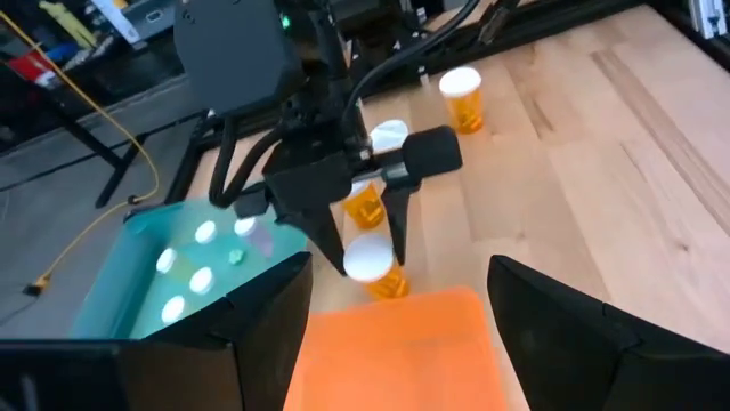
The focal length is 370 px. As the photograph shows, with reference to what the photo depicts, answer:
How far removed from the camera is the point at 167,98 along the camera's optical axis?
10.588ft

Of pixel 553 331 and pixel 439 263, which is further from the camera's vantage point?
pixel 439 263

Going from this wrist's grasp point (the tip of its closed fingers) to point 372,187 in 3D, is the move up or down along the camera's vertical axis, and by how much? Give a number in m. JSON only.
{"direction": "up", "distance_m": 0.042}

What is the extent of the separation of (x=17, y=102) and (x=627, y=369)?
2602mm

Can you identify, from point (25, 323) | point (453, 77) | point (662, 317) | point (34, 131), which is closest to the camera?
point (662, 317)

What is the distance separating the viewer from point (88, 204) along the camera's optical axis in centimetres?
261.9

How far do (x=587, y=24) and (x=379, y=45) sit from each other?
0.286m

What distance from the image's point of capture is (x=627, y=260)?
304mm

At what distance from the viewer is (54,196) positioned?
2.910 meters

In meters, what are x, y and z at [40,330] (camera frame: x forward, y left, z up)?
(1.939, 1.738, -0.642)

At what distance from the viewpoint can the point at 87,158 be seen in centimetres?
317.2

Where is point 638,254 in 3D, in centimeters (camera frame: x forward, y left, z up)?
(30.4, -22.5, -3.7)

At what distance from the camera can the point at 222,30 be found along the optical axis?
0.571ft

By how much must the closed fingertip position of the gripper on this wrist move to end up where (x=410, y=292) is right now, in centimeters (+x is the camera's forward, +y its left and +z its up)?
(25.2, -3.1, -6.2)

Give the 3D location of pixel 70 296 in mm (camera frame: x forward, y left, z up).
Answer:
(2031, 1658, -483)

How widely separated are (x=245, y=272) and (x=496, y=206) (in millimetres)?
305

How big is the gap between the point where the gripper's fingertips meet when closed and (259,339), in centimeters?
5.0

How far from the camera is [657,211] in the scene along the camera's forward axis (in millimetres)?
318

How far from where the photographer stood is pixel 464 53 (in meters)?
0.534

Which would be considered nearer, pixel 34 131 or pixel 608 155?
pixel 608 155

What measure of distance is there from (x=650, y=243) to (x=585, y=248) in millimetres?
48

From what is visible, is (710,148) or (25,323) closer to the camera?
(710,148)

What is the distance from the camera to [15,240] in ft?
8.787

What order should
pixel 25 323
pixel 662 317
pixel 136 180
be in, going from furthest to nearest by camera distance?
pixel 136 180, pixel 25 323, pixel 662 317

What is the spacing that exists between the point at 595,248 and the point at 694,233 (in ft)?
0.235

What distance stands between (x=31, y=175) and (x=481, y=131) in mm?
4226

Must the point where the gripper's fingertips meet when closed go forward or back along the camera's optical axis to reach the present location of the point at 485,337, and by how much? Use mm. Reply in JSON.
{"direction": "forward", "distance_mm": 146}
